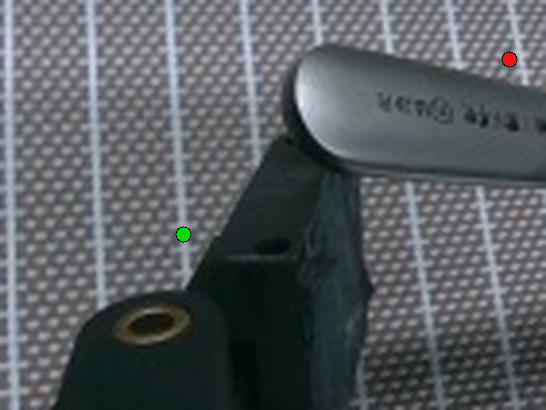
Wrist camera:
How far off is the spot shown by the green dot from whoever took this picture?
I'd estimate 14.4 cm.
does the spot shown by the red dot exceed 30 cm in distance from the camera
no
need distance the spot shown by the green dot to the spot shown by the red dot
Around 6.9 cm.
